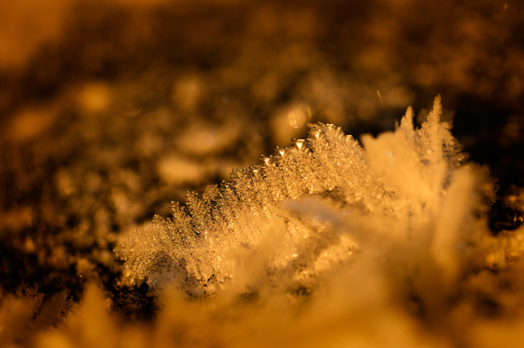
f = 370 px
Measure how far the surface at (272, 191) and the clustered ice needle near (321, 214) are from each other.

0.4cm.

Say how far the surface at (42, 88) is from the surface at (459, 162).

2.9cm.

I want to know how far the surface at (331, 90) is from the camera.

2.6cm.

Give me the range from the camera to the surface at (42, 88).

2.7cm.

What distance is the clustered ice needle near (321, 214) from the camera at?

2.4cm.

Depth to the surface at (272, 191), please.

2.4cm.

